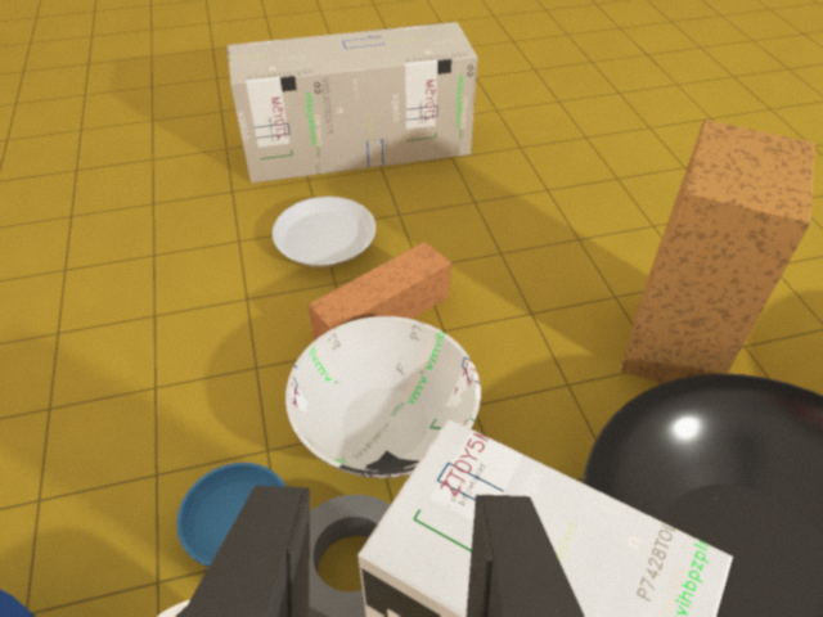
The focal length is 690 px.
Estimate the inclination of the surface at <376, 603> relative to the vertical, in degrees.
0 deg.
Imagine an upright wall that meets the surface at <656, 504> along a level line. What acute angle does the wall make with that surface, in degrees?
61 deg.
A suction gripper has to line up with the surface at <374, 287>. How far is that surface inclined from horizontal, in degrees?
0 deg.
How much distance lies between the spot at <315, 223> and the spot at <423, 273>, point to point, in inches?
4.1 inches.
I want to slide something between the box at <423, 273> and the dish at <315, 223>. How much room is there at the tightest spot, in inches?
1.3 inches.
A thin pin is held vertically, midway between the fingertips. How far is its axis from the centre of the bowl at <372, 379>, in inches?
5.9 inches.
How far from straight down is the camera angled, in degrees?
43 deg.
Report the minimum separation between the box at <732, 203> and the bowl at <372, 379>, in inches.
3.4 inches.
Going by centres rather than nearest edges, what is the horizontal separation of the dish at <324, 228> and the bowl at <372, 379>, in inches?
5.8 inches.
